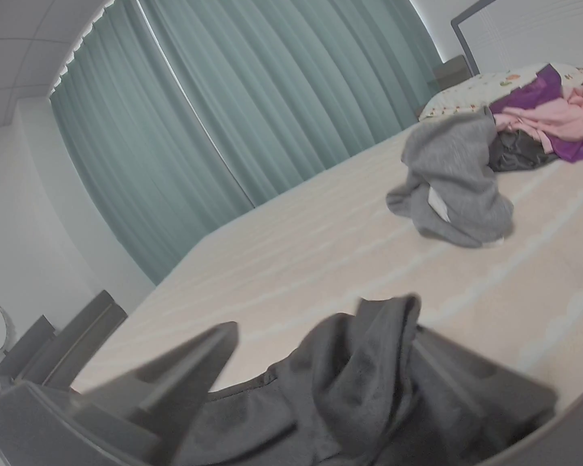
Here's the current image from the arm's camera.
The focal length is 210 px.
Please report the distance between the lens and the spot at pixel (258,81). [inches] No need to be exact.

The depth is 47 in.

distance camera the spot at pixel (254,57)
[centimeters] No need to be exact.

Estimated at 111 cm.

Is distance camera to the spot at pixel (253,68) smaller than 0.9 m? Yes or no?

no

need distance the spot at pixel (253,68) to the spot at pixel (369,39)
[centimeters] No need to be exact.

About 79 cm.

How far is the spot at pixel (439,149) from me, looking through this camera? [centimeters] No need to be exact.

The spot at pixel (439,149) sits about 22 cm away.

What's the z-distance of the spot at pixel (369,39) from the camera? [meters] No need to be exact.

Around 0.97 m.

